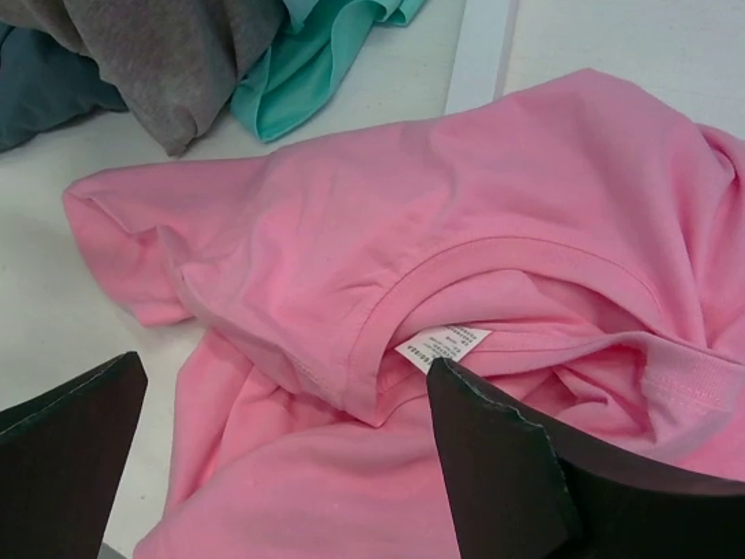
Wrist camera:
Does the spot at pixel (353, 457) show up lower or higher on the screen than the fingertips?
lower

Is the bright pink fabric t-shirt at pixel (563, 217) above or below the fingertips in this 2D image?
above

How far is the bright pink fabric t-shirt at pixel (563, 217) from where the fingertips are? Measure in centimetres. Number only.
19.9

